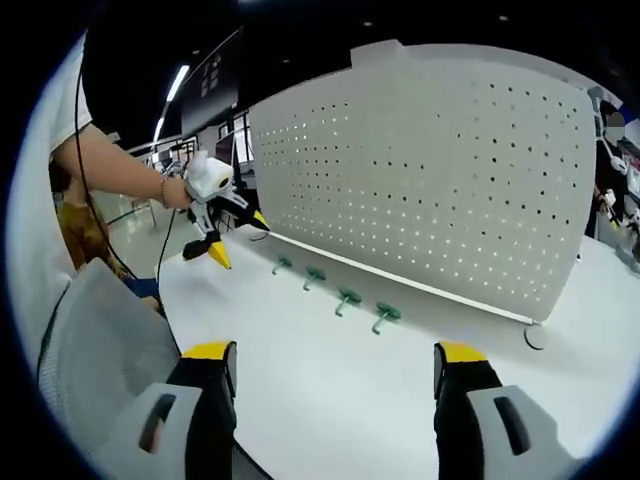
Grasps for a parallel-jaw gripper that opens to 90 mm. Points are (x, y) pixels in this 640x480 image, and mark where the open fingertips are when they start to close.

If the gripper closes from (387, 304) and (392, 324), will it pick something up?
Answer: Yes

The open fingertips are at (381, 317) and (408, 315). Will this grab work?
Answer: No

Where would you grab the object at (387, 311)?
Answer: [[382, 299], [390, 326]]

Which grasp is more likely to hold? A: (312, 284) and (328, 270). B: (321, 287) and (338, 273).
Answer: A

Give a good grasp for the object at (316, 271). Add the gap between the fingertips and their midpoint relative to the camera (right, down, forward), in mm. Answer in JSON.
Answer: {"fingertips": [[307, 283], [320, 267]], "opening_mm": 54, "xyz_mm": [-32, 56, 402]}

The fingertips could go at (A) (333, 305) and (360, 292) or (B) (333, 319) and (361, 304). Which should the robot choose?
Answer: A

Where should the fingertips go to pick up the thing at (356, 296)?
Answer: [[347, 285], [358, 310]]

